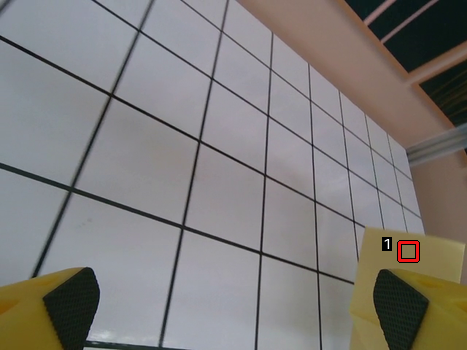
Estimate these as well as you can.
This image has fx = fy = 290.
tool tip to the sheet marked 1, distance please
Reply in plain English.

Around 25.3 centimeters to the sheet marked 1.

